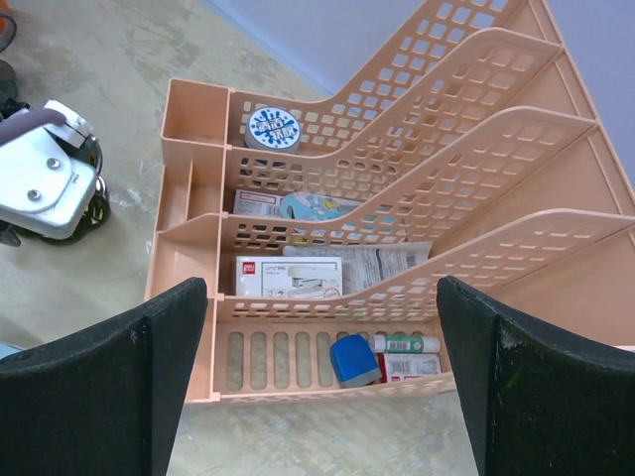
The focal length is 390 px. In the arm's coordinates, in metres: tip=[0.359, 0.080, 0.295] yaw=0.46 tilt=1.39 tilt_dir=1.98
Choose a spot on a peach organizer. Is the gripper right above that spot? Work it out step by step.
Peach organizer: pixel (466, 138)
Spot straight below the gripper: (242, 384)
Error right in the image ≈ 0.122 m
Error up in the image ≈ 0.145 m
Image right, in the arm's axes = (cos(yaw), sin(yaw)) = (cos(0.46), sin(0.46)) = (0.896, 0.444)
Image up, in the arm's axes = (-sin(yaw), cos(yaw)) = (-0.444, 0.896)
Move = error right × image right + error up × image up = 0.122 × (0.896, 0.444) + 0.145 × (-0.444, 0.896) = (0.045, 0.184) m
New position = tip + move = (0.359, 0.080) + (0.045, 0.184) = (0.404, 0.264) m
Length of the move = √(0.045² + 0.184²) = 0.189 m
Lined up (within 0.02 m)? 0.189 ≥ 0.02, so no
